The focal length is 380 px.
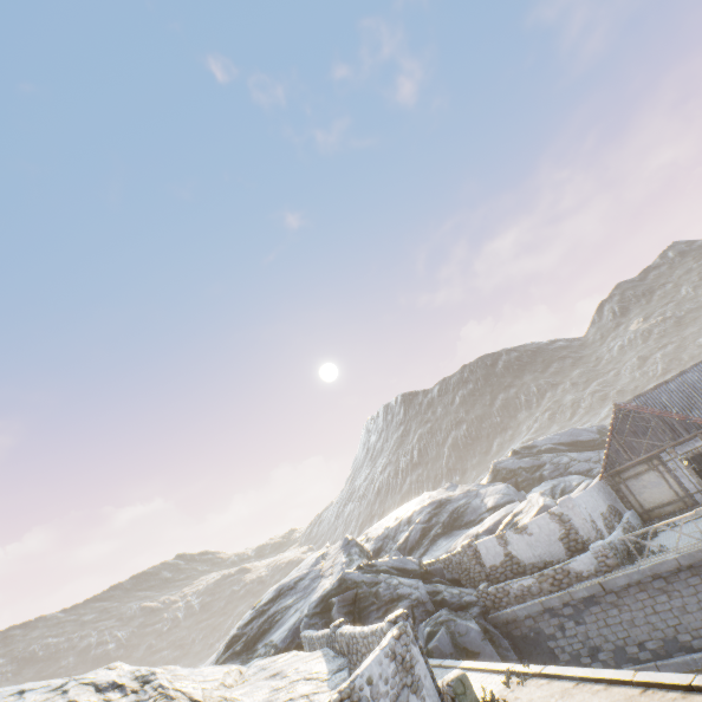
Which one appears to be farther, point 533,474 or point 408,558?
point 533,474

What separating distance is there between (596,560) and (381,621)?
10.6 metres

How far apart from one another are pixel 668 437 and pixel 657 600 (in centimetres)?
837

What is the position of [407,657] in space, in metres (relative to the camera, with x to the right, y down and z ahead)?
(1.60, 8.61, 10.78)

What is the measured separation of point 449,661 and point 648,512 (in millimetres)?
13352

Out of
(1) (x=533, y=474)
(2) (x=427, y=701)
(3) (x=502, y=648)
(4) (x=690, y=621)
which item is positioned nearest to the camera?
(2) (x=427, y=701)

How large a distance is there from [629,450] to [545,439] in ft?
74.3

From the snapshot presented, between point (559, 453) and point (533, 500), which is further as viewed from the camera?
point (559, 453)

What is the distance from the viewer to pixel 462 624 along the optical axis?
18.2m

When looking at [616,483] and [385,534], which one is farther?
[385,534]

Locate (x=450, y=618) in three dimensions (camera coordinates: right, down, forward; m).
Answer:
(4.84, 12.88, 18.41)

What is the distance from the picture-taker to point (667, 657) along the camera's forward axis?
14.7 m

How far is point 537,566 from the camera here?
19113 mm

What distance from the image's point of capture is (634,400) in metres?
26.4

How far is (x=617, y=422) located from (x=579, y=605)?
32.1ft

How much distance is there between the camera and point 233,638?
26.8m

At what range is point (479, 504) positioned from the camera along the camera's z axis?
3289cm

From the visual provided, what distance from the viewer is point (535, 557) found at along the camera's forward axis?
756 inches

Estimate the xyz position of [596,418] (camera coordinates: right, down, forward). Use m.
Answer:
(46.82, 12.94, 71.49)

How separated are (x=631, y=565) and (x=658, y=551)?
1243 mm

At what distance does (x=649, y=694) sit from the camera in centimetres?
859

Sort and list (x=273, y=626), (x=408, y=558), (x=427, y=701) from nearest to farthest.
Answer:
(x=427, y=701) < (x=408, y=558) < (x=273, y=626)

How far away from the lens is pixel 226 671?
19.4m
